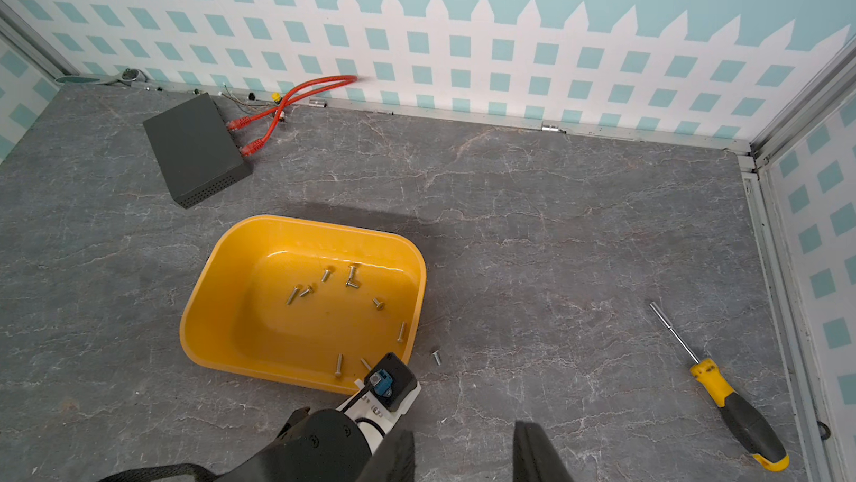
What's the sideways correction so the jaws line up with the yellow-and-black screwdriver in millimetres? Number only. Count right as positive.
284

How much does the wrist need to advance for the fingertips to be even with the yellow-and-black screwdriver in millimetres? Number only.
187

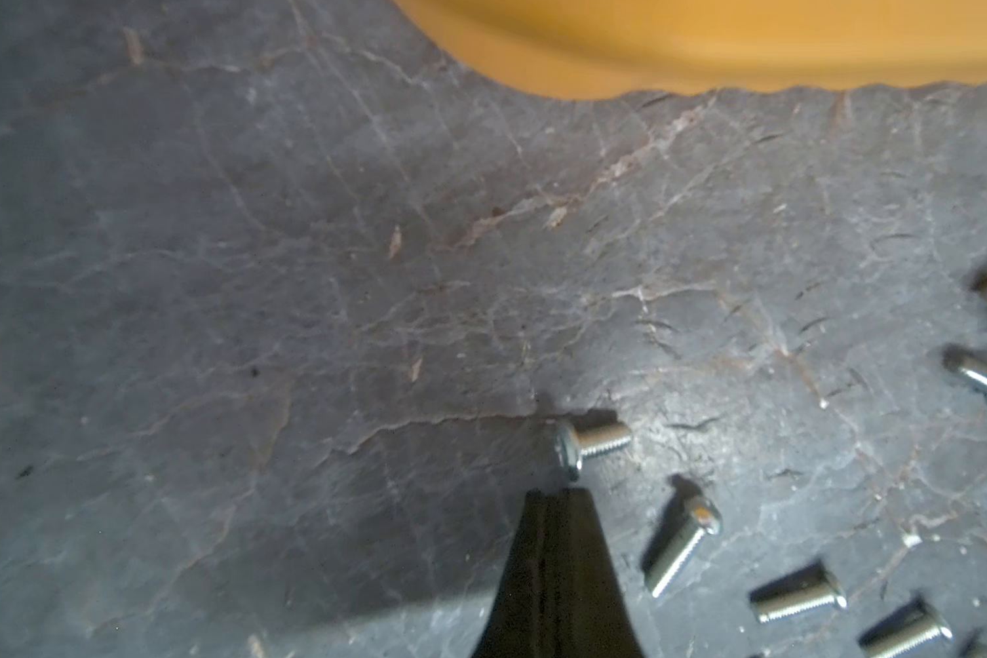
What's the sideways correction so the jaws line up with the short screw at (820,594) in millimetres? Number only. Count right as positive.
67

